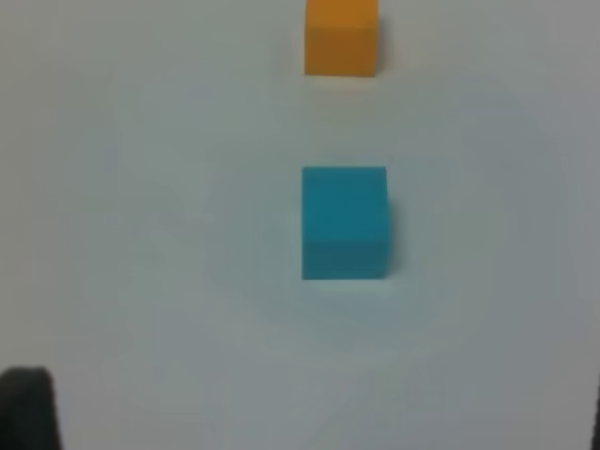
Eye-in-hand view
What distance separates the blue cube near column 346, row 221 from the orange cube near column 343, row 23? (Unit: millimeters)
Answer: 129 mm
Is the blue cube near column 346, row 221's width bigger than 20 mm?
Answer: yes
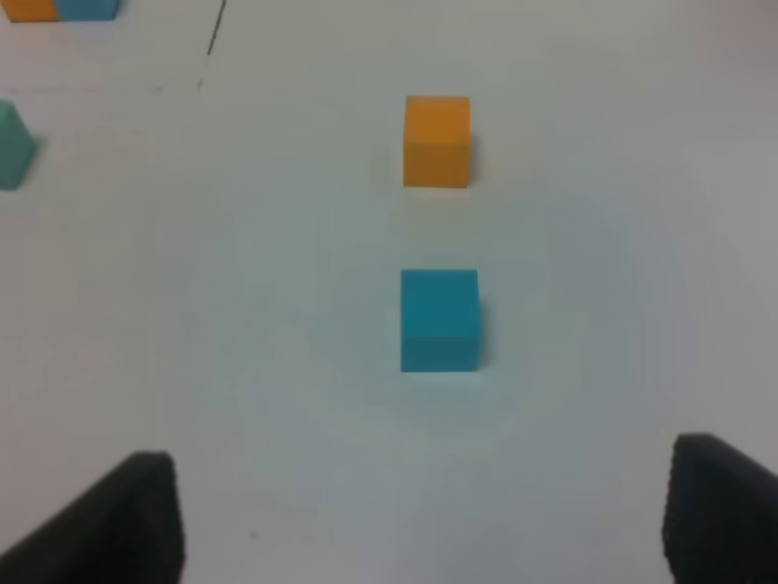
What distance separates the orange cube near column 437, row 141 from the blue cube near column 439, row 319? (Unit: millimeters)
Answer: 127 mm
